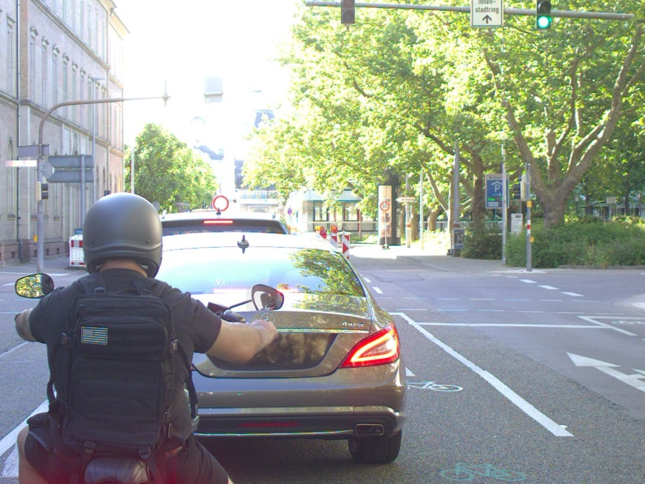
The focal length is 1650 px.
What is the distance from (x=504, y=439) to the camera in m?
11.6

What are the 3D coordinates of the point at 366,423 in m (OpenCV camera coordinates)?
(0.25, 1.01, 9.20)

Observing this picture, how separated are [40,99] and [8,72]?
18.4 feet

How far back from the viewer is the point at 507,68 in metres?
55.2

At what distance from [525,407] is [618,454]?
2.67 meters

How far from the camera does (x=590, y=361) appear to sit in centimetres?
1858

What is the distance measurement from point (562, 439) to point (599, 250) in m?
43.0

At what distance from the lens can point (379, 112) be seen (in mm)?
78137

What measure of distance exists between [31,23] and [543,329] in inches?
1571

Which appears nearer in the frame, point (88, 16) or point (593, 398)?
point (593, 398)

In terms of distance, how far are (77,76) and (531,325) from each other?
4880cm

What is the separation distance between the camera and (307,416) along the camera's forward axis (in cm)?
905

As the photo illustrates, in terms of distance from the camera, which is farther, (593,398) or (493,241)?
(493,241)

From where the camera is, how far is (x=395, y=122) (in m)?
75.4

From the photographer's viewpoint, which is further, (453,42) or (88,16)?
(88,16)

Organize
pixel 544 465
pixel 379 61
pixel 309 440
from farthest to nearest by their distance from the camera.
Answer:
pixel 379 61
pixel 544 465
pixel 309 440

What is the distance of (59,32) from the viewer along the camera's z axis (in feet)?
215

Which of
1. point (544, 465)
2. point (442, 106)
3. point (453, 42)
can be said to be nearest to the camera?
point (544, 465)

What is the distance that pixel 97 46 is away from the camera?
78.6m

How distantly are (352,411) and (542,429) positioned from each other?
3.29 m

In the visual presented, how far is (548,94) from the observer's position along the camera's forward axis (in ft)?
190

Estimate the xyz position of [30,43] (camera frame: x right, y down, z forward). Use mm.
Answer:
(-10677, -7220, 60047)

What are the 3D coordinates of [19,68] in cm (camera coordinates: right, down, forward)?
(-1060, -602, 5728)
